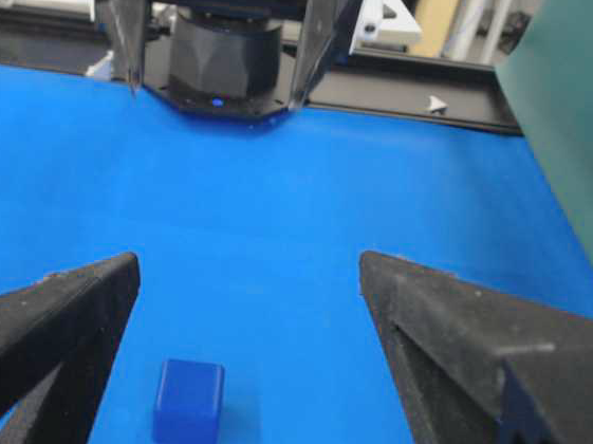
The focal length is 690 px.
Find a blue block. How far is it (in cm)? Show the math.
Position in the image: (186, 413)
Edges: (155, 401), (220, 407)
Apparent size = sqrt((220 - 155)^2 + (407 - 401)^2) = 65 px
Physical size ≈ 3.8 cm
Depth = focal length * physical size / apparent size = 690 * 3.8 / 65 = 40.3 cm
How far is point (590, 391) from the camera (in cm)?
7.9
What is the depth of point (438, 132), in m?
0.788
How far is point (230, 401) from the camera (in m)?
0.460
